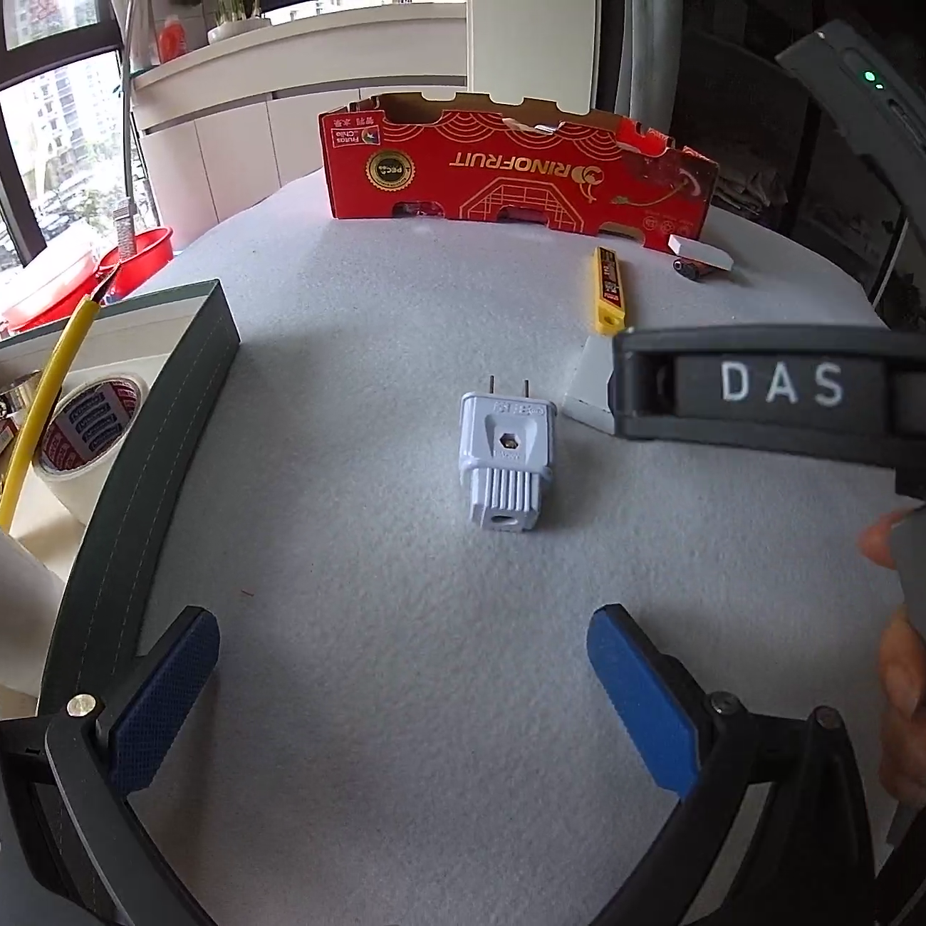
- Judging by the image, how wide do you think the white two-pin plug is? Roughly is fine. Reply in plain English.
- That'd be about 3 cm.
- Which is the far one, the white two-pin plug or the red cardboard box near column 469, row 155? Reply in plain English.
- The red cardboard box lies farther out.
